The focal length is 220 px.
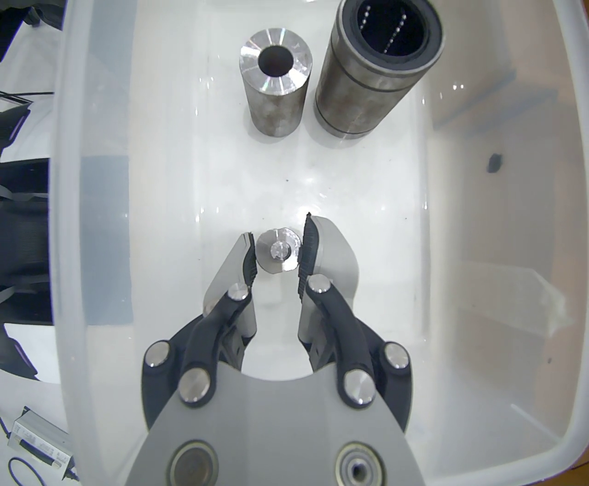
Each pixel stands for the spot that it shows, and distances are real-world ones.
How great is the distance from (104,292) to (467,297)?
0.839 ft

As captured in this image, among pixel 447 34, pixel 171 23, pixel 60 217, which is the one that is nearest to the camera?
pixel 60 217

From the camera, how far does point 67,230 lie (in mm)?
63

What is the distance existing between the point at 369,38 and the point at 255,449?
0.179 metres

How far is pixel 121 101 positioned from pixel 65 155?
0.131 m

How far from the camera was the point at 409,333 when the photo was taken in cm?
16.5

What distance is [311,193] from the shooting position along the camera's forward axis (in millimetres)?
162

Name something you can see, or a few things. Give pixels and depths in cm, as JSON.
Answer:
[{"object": "steel sleeve", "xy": [275, 83], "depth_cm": 11.0}, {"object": "dark linear bearing", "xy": [377, 69], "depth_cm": 9.0}]

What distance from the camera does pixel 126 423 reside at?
0.172m

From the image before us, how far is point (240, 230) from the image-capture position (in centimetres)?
16.1

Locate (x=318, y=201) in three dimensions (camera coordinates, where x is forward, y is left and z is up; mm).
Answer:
(162, -23, 25)

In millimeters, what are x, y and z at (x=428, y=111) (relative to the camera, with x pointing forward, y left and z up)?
(157, -107, 94)

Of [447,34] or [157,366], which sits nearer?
[157,366]

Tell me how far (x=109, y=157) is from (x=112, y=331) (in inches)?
5.20

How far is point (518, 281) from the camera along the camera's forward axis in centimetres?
9.8

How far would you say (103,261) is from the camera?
16.1 centimetres

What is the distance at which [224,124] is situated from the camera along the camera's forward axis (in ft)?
0.523

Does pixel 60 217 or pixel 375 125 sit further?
pixel 375 125
